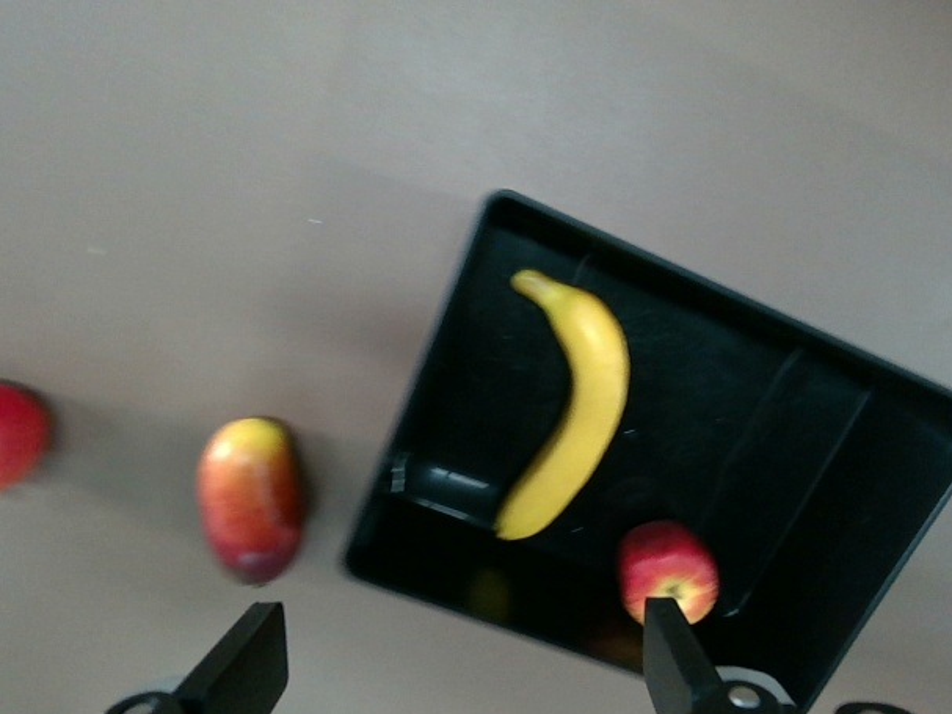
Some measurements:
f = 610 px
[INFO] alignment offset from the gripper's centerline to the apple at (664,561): Right: 4.6 inches / down: 3.1 inches
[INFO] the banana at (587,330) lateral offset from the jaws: Right: 2.4 inches
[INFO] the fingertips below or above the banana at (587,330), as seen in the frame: Below
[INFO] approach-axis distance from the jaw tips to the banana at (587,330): 9.2 inches
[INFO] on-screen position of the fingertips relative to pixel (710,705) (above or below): Above
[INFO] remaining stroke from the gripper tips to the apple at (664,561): 9.5 inches
